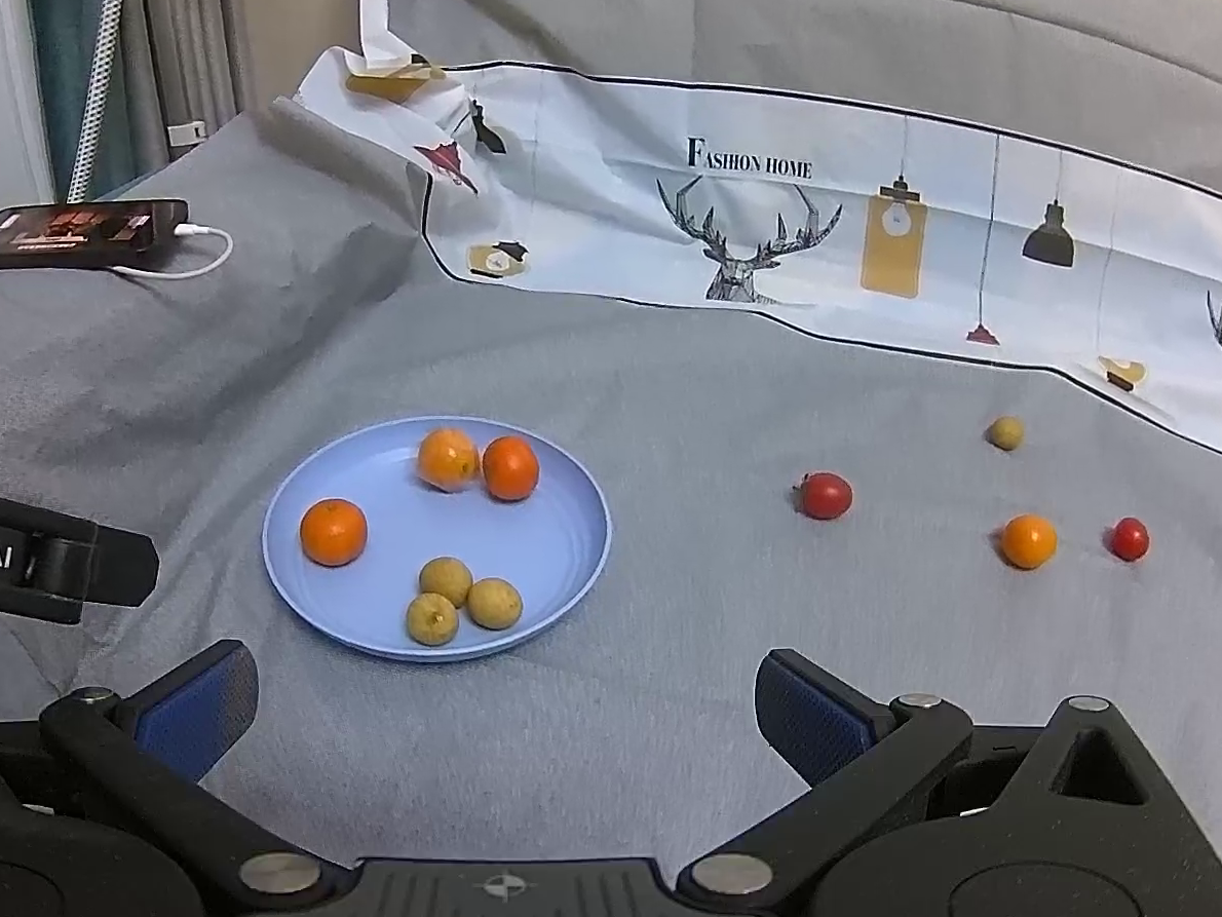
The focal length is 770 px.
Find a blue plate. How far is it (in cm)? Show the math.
Position in the image: (545, 543)
Endpoints: (263, 539), (610, 539)
Apparent size = 610 - 263 = 347 px
True size ≈ 19.6 cm
Distance from the camera = focal length · true size / apparent size = 770 · 19.6 / 347 = 43.5 cm
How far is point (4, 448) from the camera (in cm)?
33.1
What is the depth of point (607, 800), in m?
0.321
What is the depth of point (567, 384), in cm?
57.9
